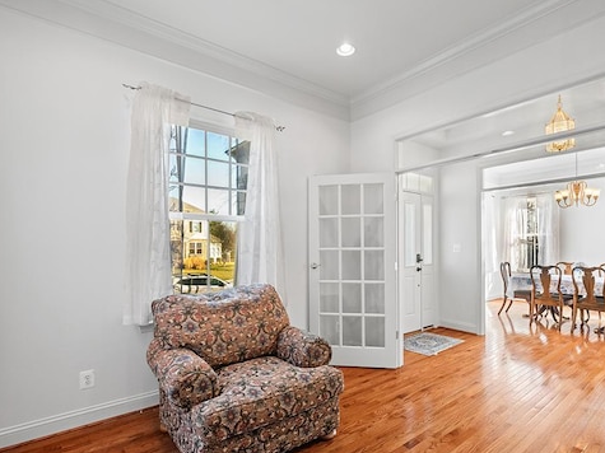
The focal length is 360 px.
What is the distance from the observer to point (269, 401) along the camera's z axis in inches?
73.4

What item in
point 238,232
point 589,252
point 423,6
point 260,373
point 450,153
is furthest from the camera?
point 589,252

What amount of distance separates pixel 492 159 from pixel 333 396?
4.23 metres

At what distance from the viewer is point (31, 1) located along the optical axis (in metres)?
2.39

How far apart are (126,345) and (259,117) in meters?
2.16

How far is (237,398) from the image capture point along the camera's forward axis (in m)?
1.81

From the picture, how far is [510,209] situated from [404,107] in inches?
225

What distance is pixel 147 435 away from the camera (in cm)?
230

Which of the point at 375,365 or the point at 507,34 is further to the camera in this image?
the point at 375,365

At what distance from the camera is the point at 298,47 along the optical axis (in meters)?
3.10

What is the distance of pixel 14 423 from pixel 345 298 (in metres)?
2.70

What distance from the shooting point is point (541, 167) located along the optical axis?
257 inches

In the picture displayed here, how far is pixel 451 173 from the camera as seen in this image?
5205mm

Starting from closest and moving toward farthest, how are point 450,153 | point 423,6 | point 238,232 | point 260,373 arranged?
1. point 260,373
2. point 423,6
3. point 238,232
4. point 450,153

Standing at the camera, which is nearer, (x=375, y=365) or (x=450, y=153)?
(x=375, y=365)

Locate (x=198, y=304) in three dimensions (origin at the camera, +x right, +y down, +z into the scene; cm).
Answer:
(-71, 54, 244)

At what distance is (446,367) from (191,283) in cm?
258

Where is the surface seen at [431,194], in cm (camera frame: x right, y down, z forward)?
(192, -48, 528)

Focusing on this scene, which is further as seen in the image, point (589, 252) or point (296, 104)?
point (589, 252)

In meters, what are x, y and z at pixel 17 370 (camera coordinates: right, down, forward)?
(-1.76, 0.90, 2.24)

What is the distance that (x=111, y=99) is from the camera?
2645mm

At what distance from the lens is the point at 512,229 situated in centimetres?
783

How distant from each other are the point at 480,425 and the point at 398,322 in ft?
4.19
